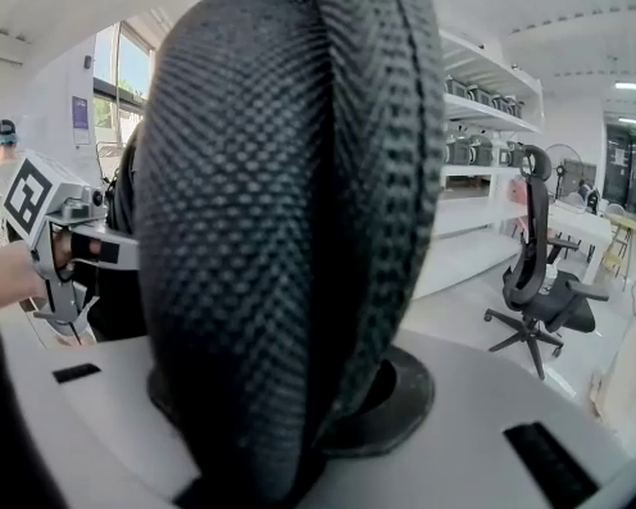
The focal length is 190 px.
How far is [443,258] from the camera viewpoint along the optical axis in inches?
56.83

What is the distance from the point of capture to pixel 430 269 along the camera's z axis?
4.564 feet

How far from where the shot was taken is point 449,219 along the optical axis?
137.4 cm

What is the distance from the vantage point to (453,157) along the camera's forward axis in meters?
1.130
